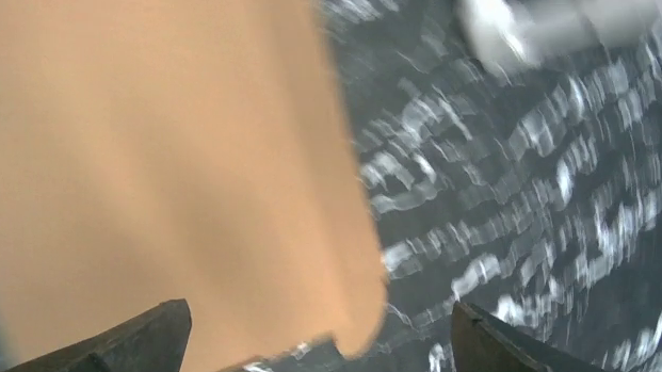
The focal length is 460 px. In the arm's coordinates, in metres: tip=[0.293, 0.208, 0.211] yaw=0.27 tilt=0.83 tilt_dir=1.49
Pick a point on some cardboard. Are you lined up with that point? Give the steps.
Cardboard: at (125, 124)
Where the gripper would land if lowered straight down: (245, 265)
Error right in the image ≈ -0.061 m
Error up in the image ≈ 0.077 m
Image right, in the arm's axes = (cos(yaw), sin(yaw)) = (cos(0.27), sin(0.27)) = (0.964, 0.267)
Image up, in the arm's axes = (-sin(yaw), cos(yaw)) = (-0.267, 0.964)
Move = error right × image right + error up × image up = -0.061 × (0.964, 0.267) + 0.077 × (-0.267, 0.964) = (-0.079, 0.058) m
New position = tip + move = (0.293, 0.208) + (-0.079, 0.058) = (0.214, 0.266) m
Distance to move = √((-0.079)² + 0.058²) = 0.098 m
Lined up (within 0.02 m)? 0.098 ≥ 0.02, so no
